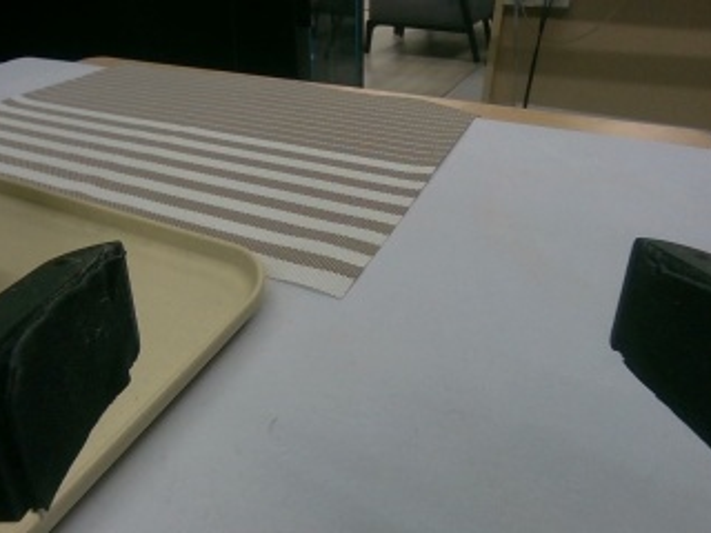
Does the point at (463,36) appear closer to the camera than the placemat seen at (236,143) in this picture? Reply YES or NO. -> NO
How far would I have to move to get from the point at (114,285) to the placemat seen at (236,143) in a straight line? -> about 325 millimetres
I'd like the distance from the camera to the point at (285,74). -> about 1597 millimetres
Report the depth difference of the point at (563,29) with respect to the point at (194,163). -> about 960 millimetres
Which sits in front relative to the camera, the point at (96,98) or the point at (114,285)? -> the point at (114,285)
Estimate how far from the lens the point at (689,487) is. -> about 155 millimetres
